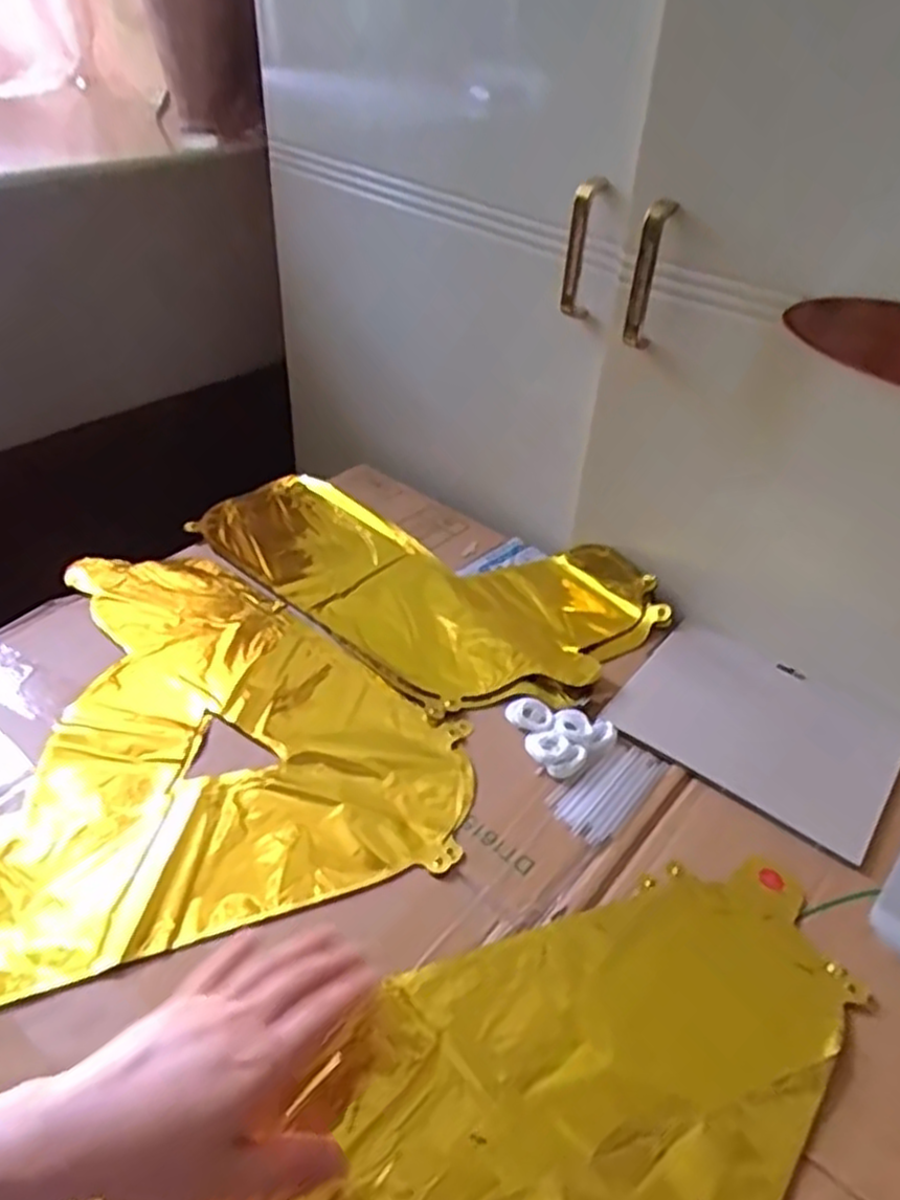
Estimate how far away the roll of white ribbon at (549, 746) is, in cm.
56.2
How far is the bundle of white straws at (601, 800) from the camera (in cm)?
54.8
